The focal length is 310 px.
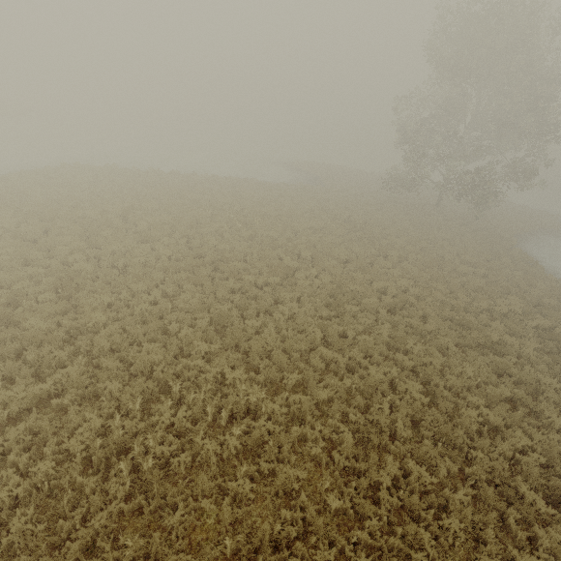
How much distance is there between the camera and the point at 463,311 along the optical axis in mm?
14273

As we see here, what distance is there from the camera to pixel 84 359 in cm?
891

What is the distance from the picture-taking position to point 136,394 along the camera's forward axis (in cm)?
806

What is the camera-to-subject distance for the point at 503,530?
6983 millimetres

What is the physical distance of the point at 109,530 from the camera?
598cm

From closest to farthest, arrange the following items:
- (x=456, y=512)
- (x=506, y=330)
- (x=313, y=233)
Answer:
(x=456, y=512)
(x=506, y=330)
(x=313, y=233)

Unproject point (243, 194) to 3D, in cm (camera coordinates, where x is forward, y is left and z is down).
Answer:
(2601, 313, -729)

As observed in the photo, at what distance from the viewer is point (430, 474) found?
7853 mm

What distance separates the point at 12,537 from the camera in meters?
5.41

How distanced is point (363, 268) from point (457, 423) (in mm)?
9778

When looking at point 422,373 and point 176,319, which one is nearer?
point 422,373

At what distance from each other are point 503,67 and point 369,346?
2516cm

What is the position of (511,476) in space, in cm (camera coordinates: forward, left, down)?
(811, -598, 506)

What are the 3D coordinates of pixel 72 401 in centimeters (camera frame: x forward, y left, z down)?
(807, 529, 307)

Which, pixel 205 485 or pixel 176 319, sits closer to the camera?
pixel 205 485

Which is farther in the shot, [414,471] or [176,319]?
[176,319]

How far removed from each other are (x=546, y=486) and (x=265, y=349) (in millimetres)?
8158

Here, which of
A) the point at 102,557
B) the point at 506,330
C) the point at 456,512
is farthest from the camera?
the point at 506,330

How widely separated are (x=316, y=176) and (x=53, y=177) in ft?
95.6

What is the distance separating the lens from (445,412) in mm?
9317

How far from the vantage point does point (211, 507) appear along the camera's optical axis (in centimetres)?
633
